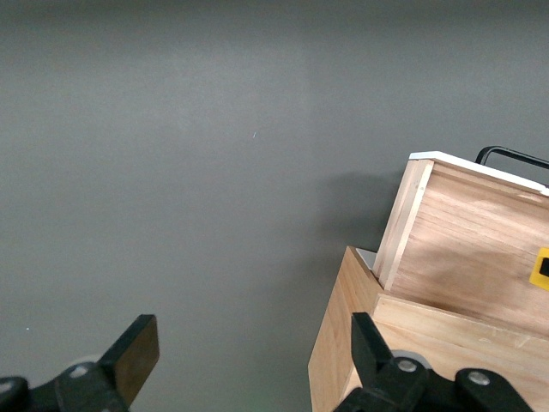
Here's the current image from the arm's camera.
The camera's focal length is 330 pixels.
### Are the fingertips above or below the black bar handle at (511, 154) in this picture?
below

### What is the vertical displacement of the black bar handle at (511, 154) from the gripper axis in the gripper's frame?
up: 11.1 cm

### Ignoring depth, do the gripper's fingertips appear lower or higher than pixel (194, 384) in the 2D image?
higher

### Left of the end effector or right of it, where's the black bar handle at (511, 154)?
right

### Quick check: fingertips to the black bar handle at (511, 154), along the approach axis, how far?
27.6 cm

